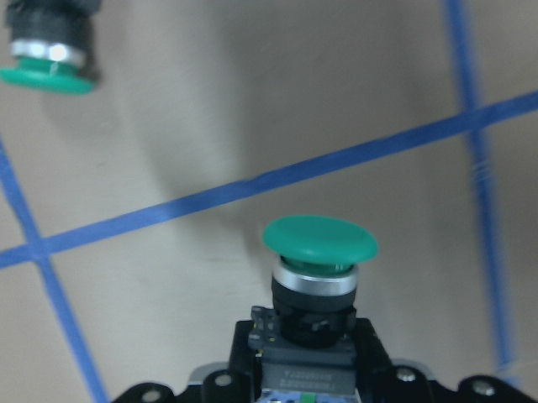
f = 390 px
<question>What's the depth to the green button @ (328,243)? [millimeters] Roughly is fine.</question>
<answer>118 mm</answer>
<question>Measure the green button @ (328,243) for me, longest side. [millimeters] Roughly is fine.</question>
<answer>36 mm</answer>
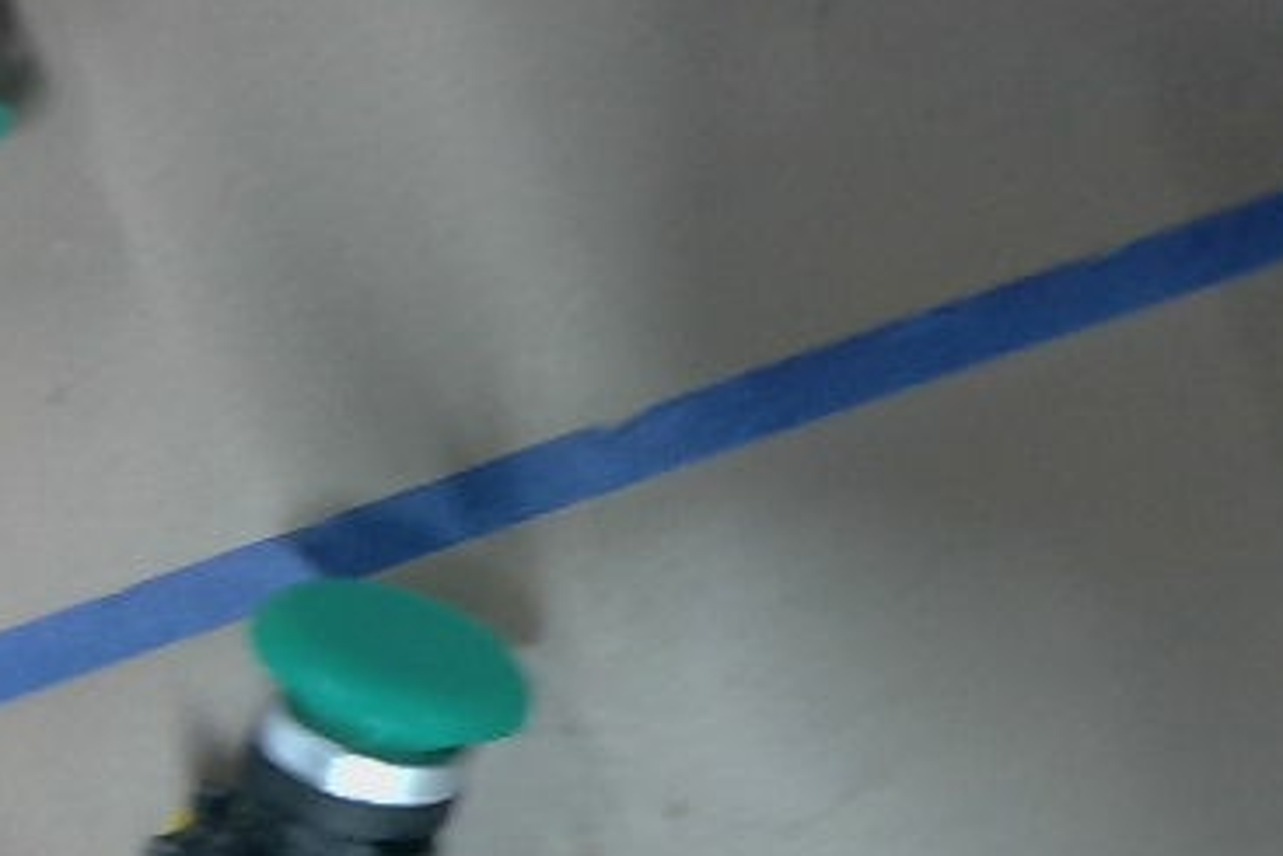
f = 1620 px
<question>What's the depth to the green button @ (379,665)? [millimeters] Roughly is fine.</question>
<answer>209 mm</answer>
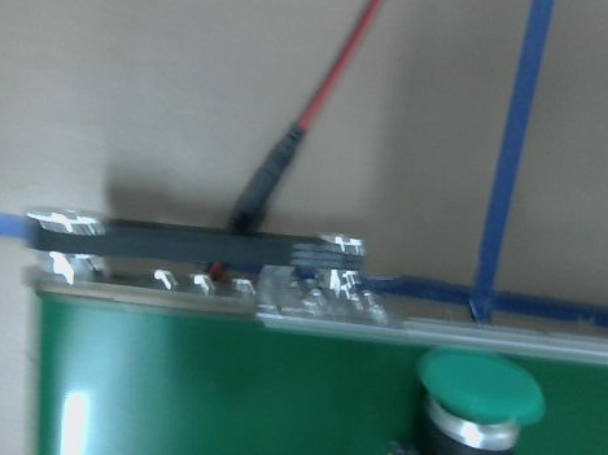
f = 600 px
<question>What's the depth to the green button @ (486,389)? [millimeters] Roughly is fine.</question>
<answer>215 mm</answer>
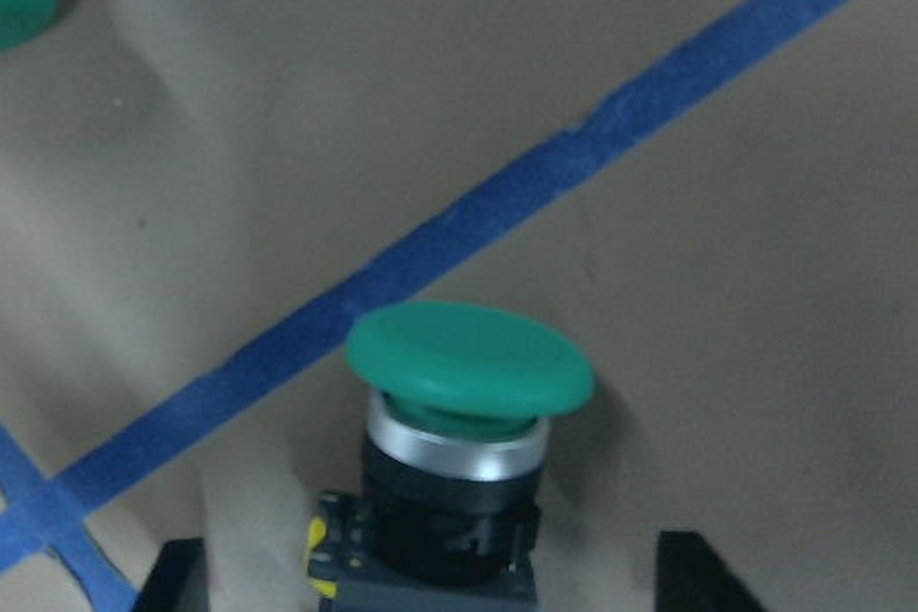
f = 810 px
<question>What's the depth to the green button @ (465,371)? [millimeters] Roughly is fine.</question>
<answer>116 mm</answer>
